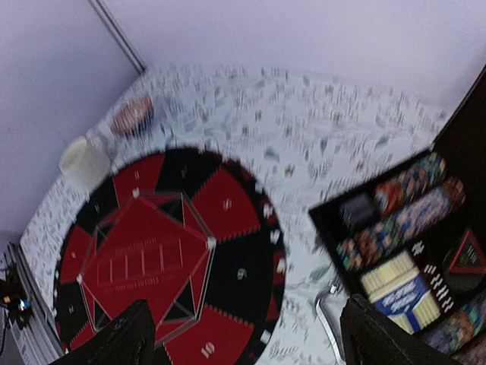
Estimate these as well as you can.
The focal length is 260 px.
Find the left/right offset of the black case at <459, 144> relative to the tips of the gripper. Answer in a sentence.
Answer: It's 27.9 cm to the right.
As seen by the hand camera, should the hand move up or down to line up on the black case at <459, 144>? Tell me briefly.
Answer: Up, in its own frame.
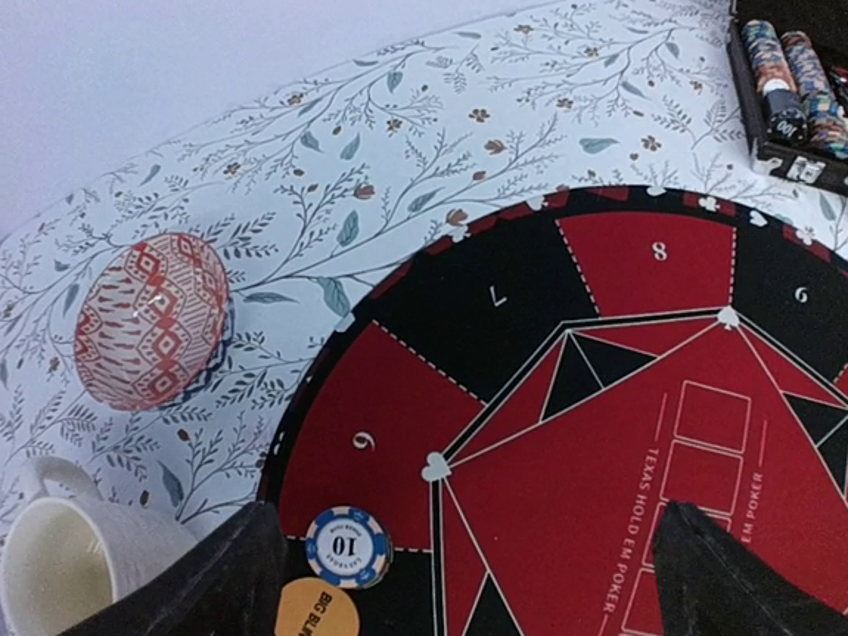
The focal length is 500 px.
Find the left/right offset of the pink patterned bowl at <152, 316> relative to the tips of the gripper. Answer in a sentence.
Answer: It's 21.6 cm to the left.
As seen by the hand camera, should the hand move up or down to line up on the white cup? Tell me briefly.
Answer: Down, in its own frame.
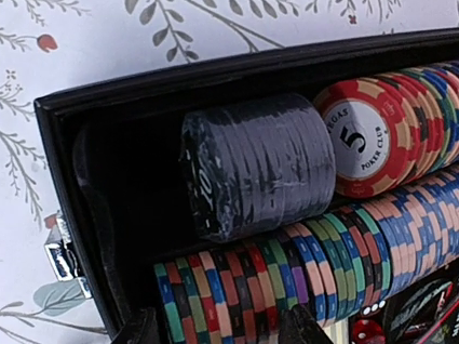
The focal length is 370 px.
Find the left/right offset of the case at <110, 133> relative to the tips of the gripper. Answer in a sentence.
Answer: It's 2.9 cm to the left.
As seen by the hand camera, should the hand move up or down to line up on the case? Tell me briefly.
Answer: Up, in its own frame.
